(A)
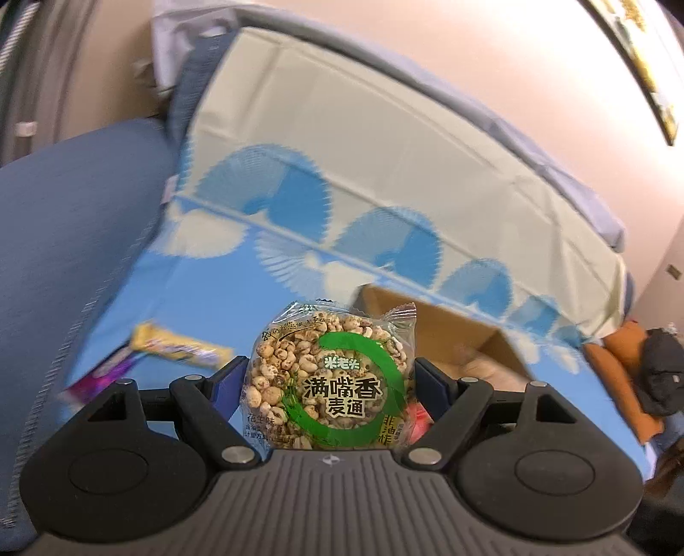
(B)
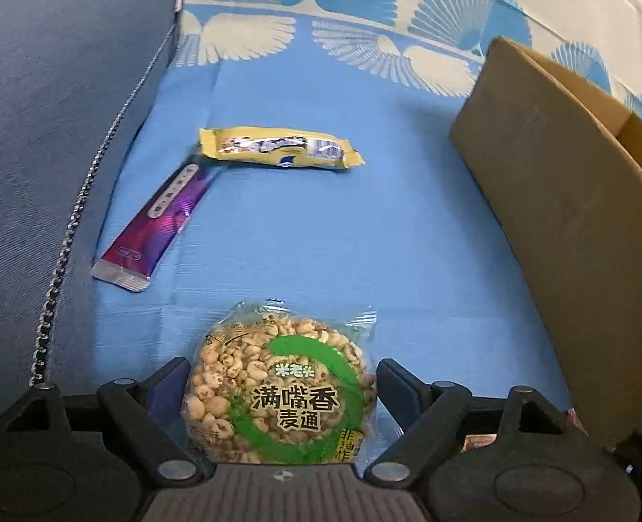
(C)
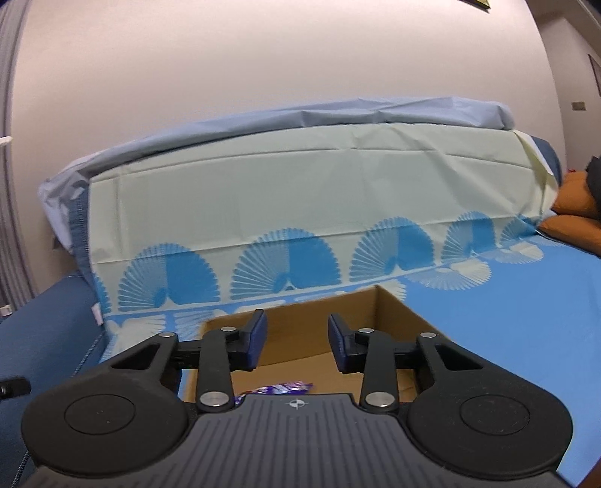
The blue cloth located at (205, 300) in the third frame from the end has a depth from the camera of 43.1 centimetres.
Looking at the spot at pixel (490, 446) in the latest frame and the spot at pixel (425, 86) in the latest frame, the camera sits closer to the spot at pixel (490, 446) in the latest frame.
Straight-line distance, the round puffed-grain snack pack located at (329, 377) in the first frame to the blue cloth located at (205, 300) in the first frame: 35.8 centimetres.
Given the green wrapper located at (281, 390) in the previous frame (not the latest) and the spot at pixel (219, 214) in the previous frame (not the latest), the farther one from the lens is the spot at pixel (219, 214) in the previous frame (not the latest).
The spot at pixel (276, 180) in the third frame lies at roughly 66.2 centimetres from the camera.
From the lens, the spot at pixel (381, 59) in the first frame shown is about 52.7 centimetres away.
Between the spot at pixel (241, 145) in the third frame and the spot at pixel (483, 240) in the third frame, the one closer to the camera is the spot at pixel (241, 145) in the third frame.
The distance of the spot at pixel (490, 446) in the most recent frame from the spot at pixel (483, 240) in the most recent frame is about 94.0 centimetres.
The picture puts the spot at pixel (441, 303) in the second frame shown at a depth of 21.9 centimetres.
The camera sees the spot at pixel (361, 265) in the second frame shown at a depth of 22.4 centimetres.
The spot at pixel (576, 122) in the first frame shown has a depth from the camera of 72.9 centimetres.
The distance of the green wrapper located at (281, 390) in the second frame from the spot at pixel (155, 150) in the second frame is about 23.0 centimetres.
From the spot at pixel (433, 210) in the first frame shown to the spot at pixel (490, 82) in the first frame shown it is 44.0 centimetres.
